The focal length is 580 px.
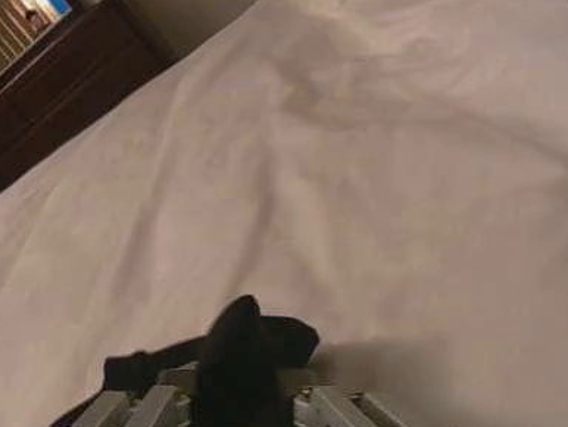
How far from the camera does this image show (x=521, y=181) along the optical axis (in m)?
0.29

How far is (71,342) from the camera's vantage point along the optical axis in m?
0.44

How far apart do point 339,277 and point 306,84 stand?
29.2 centimetres

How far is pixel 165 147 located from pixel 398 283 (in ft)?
1.40

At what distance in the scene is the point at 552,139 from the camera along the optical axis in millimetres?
310

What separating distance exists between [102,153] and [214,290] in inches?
25.98

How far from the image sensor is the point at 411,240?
305 mm

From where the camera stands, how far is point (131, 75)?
2748 millimetres

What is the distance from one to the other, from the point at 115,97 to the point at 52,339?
8.146 ft

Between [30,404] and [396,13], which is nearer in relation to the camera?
[30,404]

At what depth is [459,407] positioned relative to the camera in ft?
0.64

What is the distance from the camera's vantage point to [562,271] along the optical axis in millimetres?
213

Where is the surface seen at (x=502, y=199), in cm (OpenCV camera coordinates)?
(10.2, -0.6, 28.8)

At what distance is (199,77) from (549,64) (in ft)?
2.10

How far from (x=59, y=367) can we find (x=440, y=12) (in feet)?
1.43

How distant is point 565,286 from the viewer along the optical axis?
0.21 metres

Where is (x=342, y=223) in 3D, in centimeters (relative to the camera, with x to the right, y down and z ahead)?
(3.4, 0.6, 35.2)

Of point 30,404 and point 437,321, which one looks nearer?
point 437,321

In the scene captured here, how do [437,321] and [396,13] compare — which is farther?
[396,13]

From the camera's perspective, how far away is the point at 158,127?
0.85 metres

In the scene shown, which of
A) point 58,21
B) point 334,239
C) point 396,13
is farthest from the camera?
point 58,21

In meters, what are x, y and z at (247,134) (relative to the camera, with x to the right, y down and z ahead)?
(-0.033, -0.070, 0.521)

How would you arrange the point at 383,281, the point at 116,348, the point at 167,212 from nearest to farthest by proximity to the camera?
the point at 383,281 → the point at 116,348 → the point at 167,212
